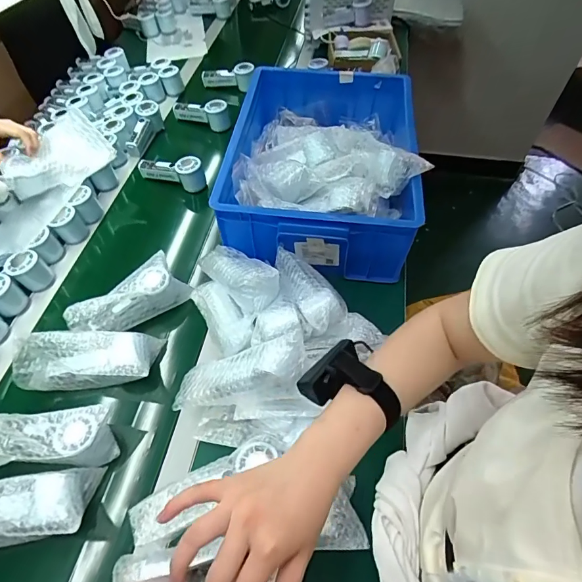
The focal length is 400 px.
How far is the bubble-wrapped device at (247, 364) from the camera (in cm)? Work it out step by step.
Edge pixels: (173, 406), (306, 358)
Physical size ~ 20.1 cm
Size in the image = sqrt((306 - 173)**2 + (406 - 358)**2) = 141 px
Depth = focal length * physical size / size in the image = 400 * 20.1 / 141 = 57.0 cm
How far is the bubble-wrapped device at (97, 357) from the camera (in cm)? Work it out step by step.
Edge pixels: (13, 359), (156, 358)
Physical size ~ 22.5 cm
Size in the image = sqrt((156 - 13)**2 + (359 - 358)**2) = 143 px
Depth = focal length * physical size / size in the image = 400 * 22.5 / 143 = 62.9 cm
